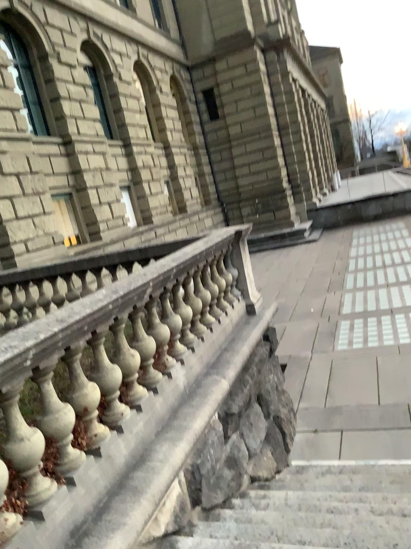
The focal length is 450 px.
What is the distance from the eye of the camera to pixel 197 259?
4.35m

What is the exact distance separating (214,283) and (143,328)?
1.56m

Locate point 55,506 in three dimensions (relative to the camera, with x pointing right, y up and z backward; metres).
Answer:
(-0.75, -1.20, -2.29)

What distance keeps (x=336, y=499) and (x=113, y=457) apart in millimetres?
1843

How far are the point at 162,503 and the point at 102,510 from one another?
42cm

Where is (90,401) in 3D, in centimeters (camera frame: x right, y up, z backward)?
(-69, -80, -274)

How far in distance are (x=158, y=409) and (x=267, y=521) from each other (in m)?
1.06

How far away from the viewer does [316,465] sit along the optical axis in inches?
185

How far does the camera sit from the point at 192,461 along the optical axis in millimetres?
3242

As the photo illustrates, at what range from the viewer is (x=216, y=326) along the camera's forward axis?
4723 mm

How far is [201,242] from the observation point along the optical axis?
4.59m

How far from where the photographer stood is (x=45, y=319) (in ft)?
7.89

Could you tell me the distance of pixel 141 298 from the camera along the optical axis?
11.1 ft

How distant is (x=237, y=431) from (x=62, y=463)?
6.38 feet

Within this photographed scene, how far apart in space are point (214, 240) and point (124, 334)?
1.87 meters

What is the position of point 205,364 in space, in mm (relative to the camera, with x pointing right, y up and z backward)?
(9, -876, -4152)

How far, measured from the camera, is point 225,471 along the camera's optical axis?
3.65 meters

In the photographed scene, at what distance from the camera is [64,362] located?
2.58 meters
